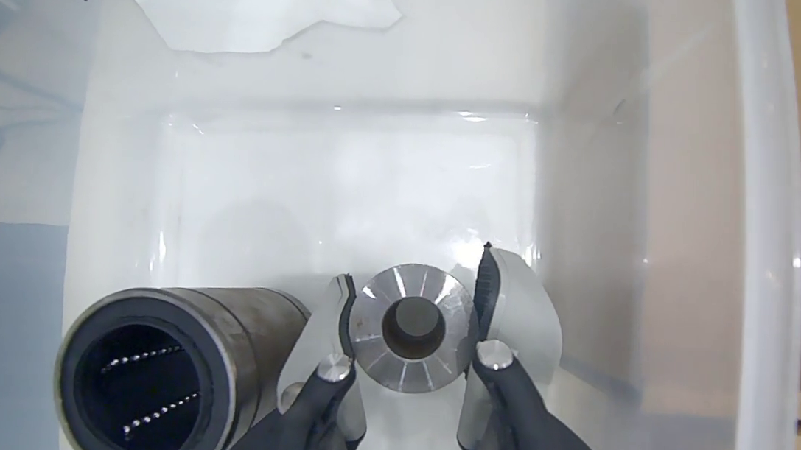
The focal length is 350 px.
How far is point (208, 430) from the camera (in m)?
0.08
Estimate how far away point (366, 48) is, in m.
0.12
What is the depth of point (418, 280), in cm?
10.8
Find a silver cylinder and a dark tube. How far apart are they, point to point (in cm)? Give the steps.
Silver cylinder: pixel (412, 329), depth: about 10.7 cm
Dark tube: pixel (151, 382), depth: about 10.9 cm
Gap across the image: about 8.5 cm
Depth gap = 10.9 - 10.7 = 0.2 cm
Straight-line distance = sqrt(gap across the image^2 + depth gap^2) = sqrt(8.5^2 + 0.2^2) = 8.5 cm
